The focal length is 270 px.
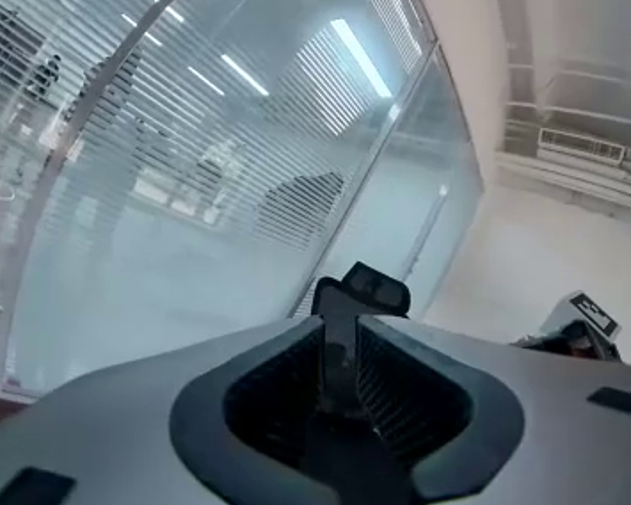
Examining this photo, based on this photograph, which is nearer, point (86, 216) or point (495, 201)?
point (86, 216)

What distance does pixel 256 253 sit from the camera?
0.957 m

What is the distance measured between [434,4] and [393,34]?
40.7 cm

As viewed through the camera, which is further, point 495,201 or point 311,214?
point 495,201

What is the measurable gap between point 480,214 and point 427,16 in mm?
2197

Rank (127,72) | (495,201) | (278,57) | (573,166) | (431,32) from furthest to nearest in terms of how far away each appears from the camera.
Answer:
(495,201)
(573,166)
(431,32)
(278,57)
(127,72)

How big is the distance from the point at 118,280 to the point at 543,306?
3.083 m

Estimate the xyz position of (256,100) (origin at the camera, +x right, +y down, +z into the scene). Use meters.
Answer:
(-0.180, -0.436, 0.693)

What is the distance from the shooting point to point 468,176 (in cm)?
199.2

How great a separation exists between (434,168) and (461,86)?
586mm

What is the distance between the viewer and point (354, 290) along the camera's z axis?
1.166 meters

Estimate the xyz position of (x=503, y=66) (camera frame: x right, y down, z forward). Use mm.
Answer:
(1746, -1628, 1725)

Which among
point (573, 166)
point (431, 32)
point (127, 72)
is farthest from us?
point (573, 166)

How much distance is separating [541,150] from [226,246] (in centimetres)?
278.1

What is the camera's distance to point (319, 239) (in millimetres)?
1131

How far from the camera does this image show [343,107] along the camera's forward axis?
2.957ft

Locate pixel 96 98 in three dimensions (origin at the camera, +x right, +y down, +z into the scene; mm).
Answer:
(-495, -307, 441)

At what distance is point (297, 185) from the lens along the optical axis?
937mm

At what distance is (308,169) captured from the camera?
3.059 ft

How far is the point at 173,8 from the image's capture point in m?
0.426

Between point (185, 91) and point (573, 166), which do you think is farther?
point (573, 166)

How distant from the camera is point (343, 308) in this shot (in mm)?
1156

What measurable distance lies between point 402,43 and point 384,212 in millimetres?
841
